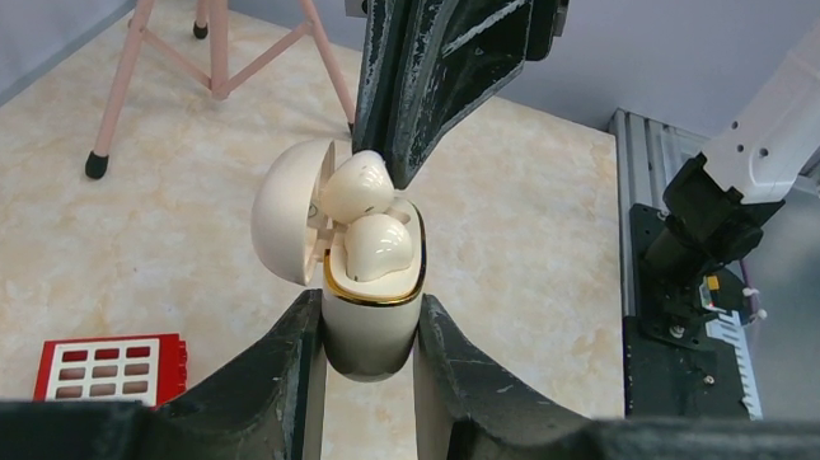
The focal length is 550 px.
the pink tripod leg at pixel (131, 33) range from camera = 50.1 cm
width of the white earbud at pixel (356, 193) = 1.6 cm
the lid at pixel (289, 224) length estimate = 3.1 cm
